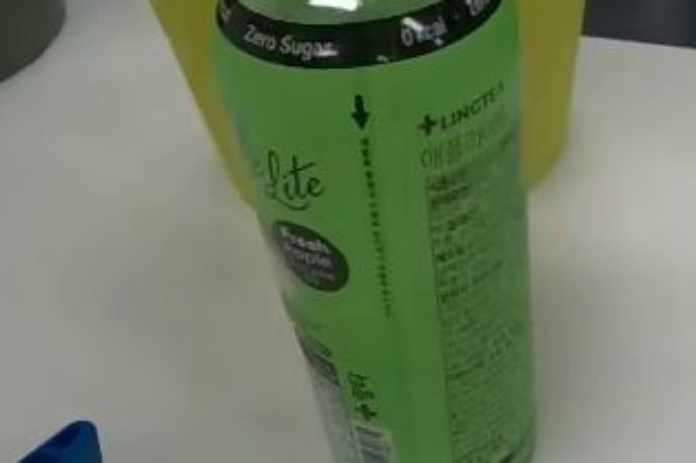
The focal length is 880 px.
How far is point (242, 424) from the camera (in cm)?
28.9
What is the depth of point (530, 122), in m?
0.330
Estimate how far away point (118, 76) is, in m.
0.462
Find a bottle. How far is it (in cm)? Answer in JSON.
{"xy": [377, 138], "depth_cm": 15.6}
